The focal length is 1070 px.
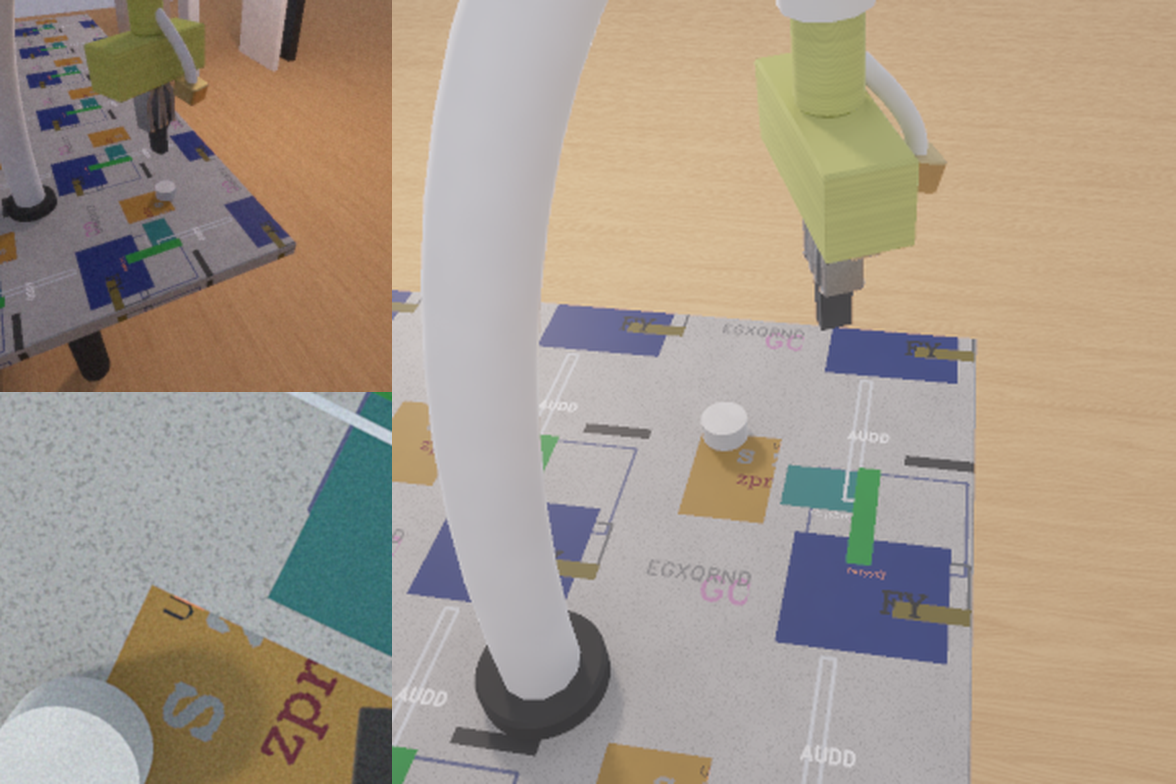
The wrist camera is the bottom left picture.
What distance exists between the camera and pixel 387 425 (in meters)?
0.261

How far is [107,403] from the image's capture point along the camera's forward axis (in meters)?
0.268

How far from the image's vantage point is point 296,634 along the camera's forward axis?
279 mm

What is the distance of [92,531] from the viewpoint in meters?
0.278
